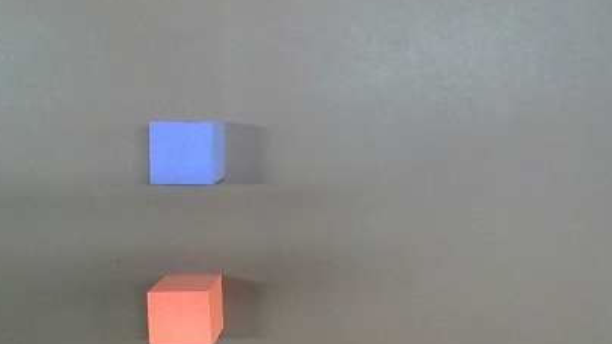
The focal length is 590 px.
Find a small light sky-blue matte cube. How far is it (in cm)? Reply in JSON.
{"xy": [186, 148], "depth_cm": 55.6}
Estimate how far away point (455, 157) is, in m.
0.623
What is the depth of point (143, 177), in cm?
61.9
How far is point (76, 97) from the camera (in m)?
0.608
